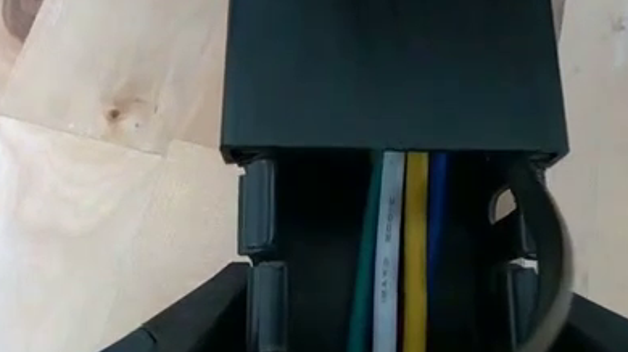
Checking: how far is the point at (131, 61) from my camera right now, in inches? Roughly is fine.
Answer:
Around 5 in.
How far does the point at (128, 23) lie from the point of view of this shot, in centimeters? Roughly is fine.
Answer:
Maybe 14 cm.
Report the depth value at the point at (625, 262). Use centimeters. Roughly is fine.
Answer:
12 cm.
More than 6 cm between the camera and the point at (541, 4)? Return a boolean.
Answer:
True
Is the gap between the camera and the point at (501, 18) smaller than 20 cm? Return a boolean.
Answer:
True
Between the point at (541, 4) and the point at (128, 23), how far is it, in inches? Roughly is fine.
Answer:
Roughly 4 in in a straight line.
